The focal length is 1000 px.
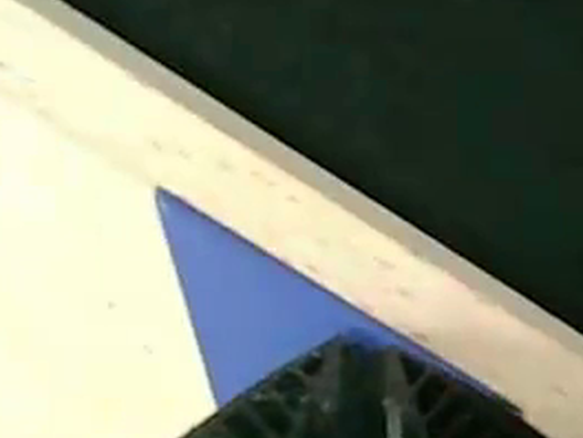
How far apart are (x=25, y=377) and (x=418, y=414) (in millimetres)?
53

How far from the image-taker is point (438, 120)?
0.394ft

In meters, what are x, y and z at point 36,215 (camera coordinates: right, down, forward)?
(-0.031, 0.000, 0.127)

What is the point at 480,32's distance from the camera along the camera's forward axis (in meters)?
0.116

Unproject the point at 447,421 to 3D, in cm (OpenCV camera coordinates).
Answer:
(1.7, 2.3, 11.0)

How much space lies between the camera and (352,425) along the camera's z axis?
11.5 cm

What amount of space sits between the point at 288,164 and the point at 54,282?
34 millimetres

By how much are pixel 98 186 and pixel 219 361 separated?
26 mm

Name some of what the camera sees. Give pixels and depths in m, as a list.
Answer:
- tray (67, 80): 0.119 m

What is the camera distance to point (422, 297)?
0.399 feet

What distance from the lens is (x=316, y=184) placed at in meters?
0.120

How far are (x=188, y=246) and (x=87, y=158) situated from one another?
0.016 m

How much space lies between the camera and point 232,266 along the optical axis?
0.410ft

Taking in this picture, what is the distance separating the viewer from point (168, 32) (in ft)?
0.399

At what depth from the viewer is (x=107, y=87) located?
11.9 centimetres
